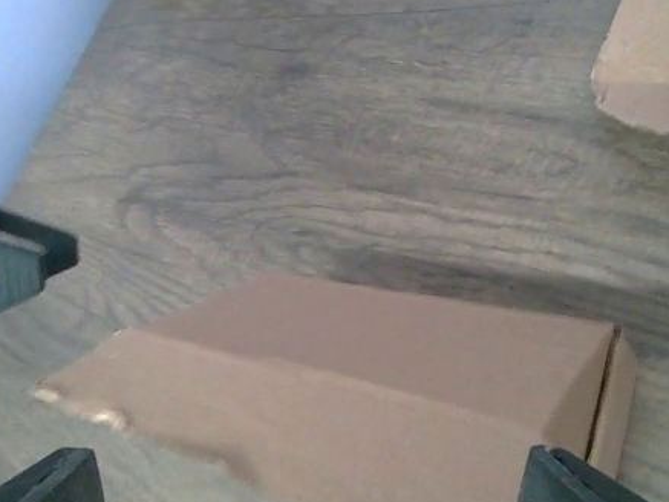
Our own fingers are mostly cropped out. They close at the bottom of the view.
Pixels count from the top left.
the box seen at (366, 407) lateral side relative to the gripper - Right.
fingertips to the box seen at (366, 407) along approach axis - 74 mm.
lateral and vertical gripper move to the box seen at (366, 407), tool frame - 17 mm right and 43 mm down.
